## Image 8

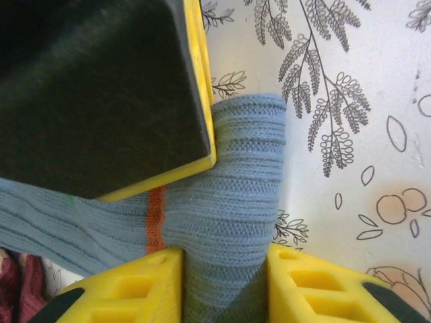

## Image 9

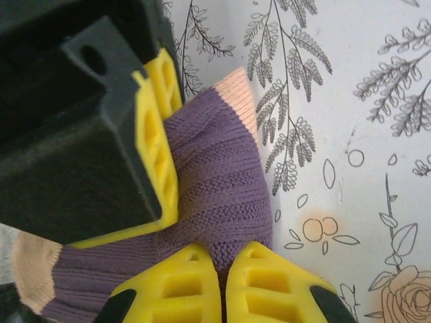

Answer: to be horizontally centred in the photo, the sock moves right.
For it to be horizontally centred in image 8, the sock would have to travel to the right.
